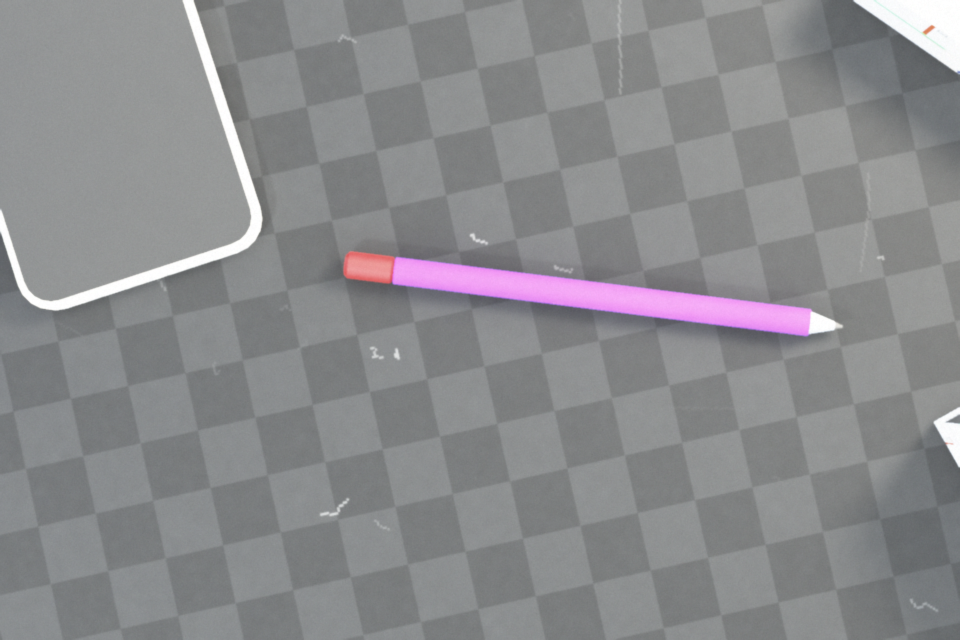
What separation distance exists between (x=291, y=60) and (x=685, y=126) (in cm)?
11.8

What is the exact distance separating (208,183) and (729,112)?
155 millimetres

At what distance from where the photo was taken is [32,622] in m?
0.57

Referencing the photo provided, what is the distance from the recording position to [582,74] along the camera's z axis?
0.57 metres

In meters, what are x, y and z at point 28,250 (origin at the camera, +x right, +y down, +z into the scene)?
(-0.131, -0.020, 0.563)

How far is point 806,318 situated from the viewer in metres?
0.56

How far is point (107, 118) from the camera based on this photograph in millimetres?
564

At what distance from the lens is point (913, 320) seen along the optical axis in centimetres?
57.0

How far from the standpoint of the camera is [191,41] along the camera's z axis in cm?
56.5

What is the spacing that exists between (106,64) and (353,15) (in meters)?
0.07

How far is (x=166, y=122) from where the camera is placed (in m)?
0.56

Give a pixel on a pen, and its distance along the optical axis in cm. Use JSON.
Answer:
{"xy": [585, 294], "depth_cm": 56.3}

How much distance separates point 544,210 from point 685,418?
0.243 feet

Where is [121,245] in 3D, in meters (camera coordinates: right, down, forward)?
(-0.104, -0.022, 0.563)

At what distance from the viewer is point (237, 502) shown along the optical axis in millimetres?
569
